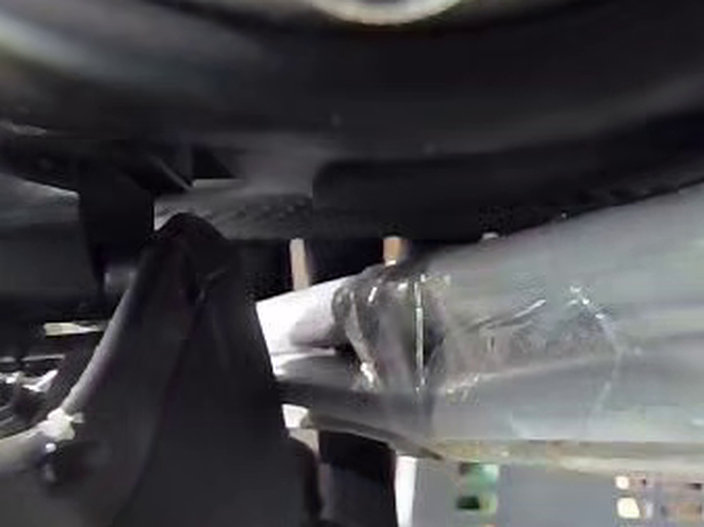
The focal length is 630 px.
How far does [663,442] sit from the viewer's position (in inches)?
2.40

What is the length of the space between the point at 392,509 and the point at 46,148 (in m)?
0.08

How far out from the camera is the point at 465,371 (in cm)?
6.9

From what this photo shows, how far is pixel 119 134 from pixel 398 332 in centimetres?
3.8

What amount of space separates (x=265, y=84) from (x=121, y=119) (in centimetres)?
1.2

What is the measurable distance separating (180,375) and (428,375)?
0.03 metres

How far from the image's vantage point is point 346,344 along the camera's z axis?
3.33 inches

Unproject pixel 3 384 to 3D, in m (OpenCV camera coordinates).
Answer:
(-0.030, 0.010, 0.052)

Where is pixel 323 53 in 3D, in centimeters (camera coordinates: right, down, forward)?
(-0.2, -1.8, 5.4)

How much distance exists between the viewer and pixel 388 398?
0.08 m

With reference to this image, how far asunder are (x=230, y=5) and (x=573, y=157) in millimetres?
34

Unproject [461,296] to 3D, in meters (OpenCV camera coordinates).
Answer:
(0.012, 0.004, 0.070)

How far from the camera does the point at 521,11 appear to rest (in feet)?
0.18

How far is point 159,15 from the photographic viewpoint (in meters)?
0.05

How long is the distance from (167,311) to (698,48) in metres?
0.05

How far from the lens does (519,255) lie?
0.07m

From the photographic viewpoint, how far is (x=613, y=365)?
0.06 metres

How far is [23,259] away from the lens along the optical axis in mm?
57
